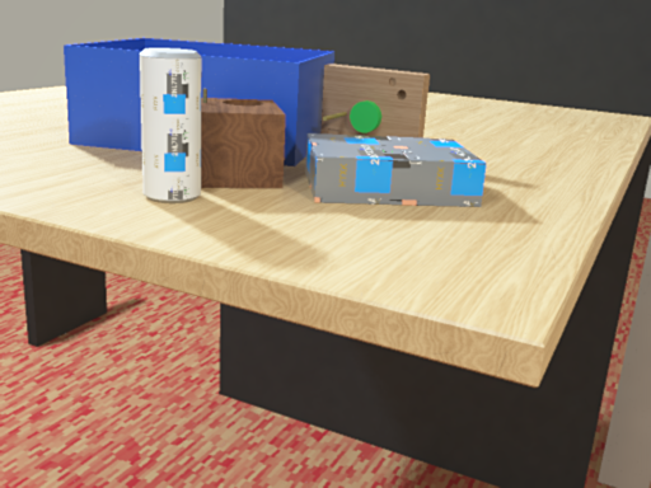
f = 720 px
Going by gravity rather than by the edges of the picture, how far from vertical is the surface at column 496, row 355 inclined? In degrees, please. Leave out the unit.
0
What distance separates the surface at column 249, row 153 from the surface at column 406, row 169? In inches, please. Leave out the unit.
6
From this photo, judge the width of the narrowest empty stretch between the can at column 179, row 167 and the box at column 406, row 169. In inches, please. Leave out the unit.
4
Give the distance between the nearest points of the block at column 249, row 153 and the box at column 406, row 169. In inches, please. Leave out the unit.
1
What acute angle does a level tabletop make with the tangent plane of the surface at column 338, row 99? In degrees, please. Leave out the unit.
90
